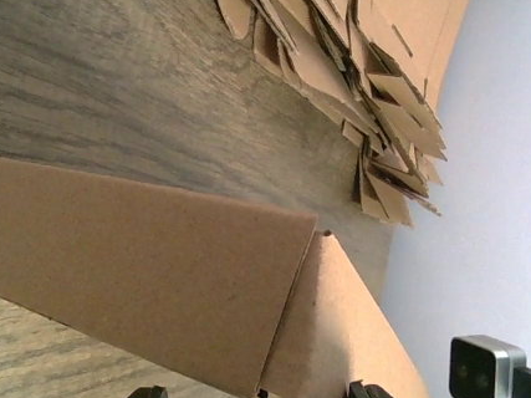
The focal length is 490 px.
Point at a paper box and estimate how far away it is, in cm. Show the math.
Pixel: (220, 289)
Edge pixels: (141, 356), (191, 192)
Size in pixels = √((191 − 141)² + (356 − 192)²) = 171 px
Actual size ≈ 3.2 cm
Depth = focal length × actual size ÷ size in pixels = 490 × 3.2 ÷ 171 = 9.2 cm
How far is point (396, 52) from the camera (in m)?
0.394
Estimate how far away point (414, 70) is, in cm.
43.5
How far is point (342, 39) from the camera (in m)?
0.311
